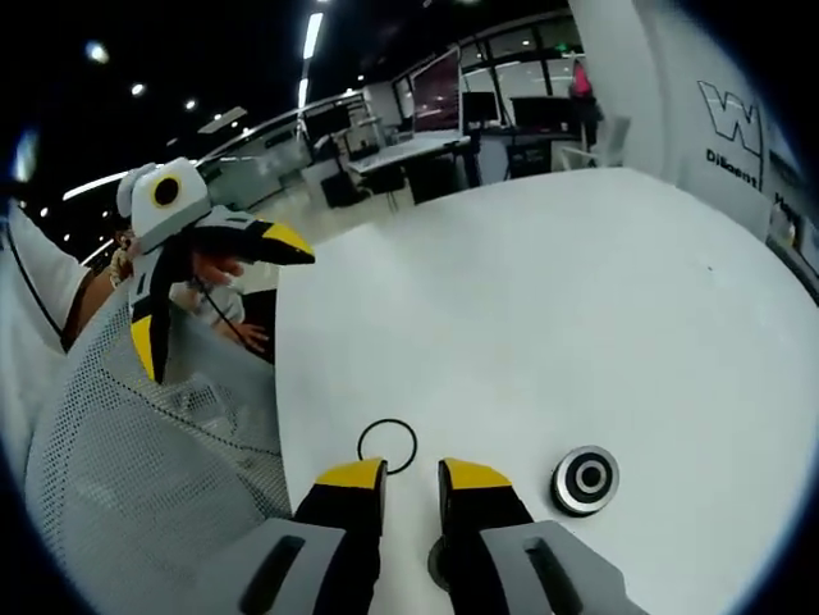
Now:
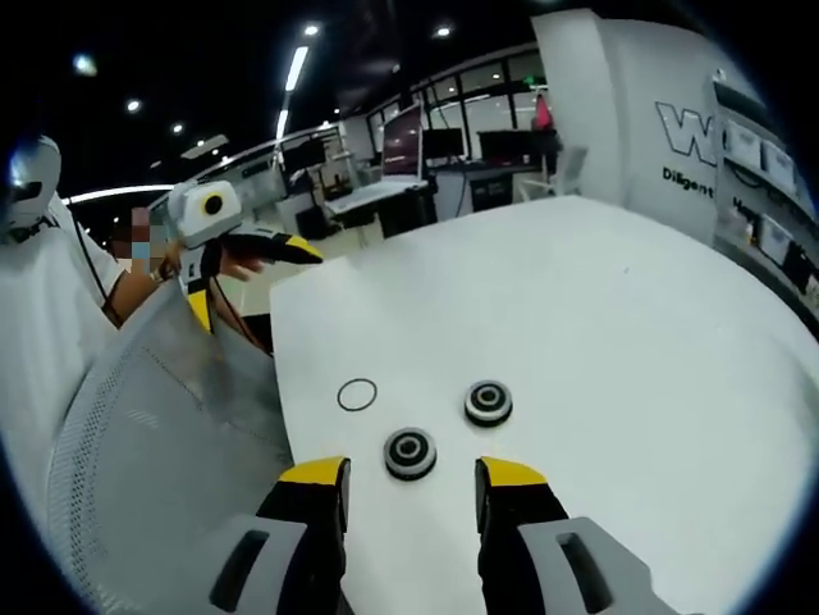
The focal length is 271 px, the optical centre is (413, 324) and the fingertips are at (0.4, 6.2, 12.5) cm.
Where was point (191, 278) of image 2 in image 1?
[138, 296]
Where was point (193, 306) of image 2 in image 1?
[134, 338]
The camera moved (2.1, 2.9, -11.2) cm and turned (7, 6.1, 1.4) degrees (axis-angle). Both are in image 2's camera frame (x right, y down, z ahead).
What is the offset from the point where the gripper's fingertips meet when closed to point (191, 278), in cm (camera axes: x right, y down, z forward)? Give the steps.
Match in image 1: (138, 296)
Lens distortion: too large to triangulate
Depth ≈ 20.0 cm
Right of the camera ≈ -22.1 cm
Down from the camera ≈ -4.6 cm
From the fingertips = (right, down, depth) − fingertips = (-22.1, -4.6, 20.0) − (0.4, 6.2, 12.5) = (-22.5, -10.8, 7.5) cm
Between the fingers? no
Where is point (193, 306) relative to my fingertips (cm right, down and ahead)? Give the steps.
Match in image 1: (134, 338)
Lens distortion: too large to triangulate
Depth ≈ 18.3 cm
Right of the camera ≈ -19.6 cm
Down from the camera ≈ -1.6 cm
From the fingertips = (right, down, depth) − fingertips = (-19.6, -1.6, 18.3) − (0.4, 6.2, 12.5) = (-20.0, -7.8, 5.8) cm
Between the fingers? no
